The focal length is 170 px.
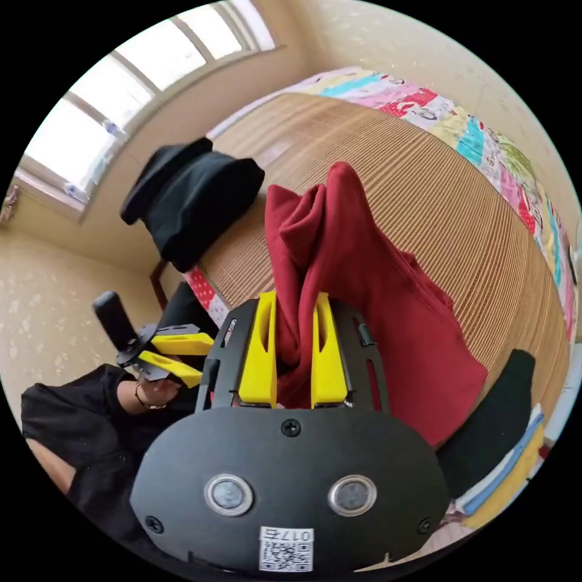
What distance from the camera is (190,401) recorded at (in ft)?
1.271
